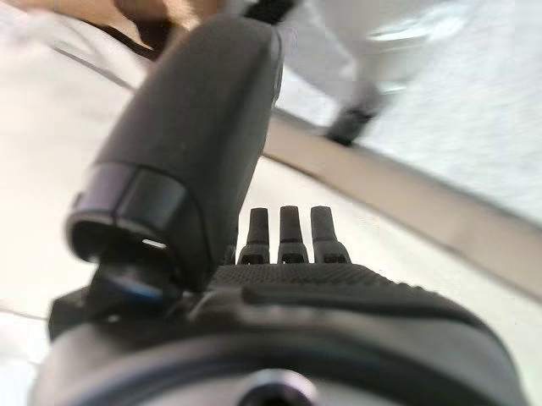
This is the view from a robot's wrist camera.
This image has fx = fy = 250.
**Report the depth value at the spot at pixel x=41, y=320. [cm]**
About 36.7 cm from the camera.

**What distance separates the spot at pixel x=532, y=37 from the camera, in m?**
0.530 m, roughly.

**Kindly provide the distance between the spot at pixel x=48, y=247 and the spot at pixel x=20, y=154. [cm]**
Straight line: 15.8 cm.

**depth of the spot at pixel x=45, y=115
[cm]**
Estimated at 42.2 cm.

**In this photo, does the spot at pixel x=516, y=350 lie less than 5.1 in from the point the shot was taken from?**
no

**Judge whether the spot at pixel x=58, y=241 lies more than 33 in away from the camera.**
no

